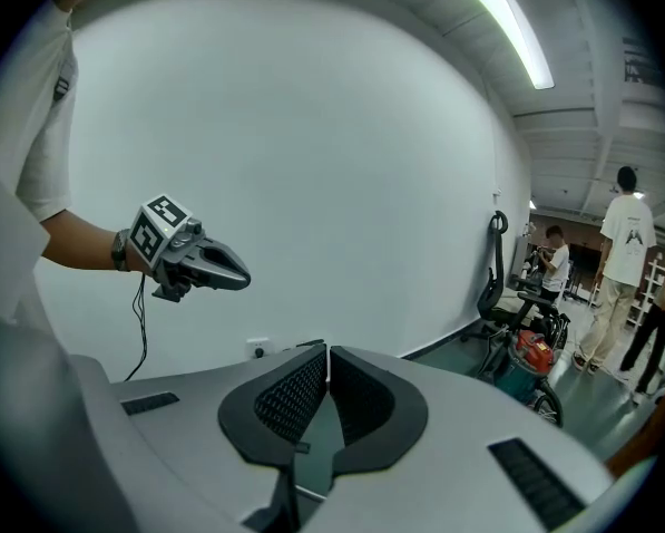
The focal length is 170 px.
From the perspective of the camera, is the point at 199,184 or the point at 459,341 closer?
the point at 199,184

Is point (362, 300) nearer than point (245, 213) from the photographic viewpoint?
No

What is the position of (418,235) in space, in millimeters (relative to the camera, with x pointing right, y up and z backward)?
(438, 155, -799)

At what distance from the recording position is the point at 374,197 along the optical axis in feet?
2.14

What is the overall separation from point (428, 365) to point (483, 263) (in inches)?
39.54

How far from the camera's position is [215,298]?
529mm

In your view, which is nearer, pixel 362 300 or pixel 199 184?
pixel 199 184

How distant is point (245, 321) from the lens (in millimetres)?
596

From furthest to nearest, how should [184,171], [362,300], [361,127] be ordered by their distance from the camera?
[362,300] → [361,127] → [184,171]

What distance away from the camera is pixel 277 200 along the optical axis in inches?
20.55

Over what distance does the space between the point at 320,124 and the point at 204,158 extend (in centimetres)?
41.1

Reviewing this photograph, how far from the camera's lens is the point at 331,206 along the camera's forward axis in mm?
596

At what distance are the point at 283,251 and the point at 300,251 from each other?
2.38 inches

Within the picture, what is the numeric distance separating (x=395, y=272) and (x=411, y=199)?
0.36 m

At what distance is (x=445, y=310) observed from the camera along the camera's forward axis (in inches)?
44.00

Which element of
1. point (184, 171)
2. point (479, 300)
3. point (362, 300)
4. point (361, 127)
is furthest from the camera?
point (479, 300)

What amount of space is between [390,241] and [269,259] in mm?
525

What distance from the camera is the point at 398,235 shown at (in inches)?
29.51

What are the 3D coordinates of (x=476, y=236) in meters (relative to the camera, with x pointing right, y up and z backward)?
(1.095, 0.218, -1.048)

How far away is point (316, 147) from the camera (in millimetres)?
515

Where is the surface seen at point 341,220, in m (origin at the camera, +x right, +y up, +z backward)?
(0.034, 0.176, -0.626)

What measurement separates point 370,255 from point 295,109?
638 mm

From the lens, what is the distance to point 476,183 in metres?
0.91
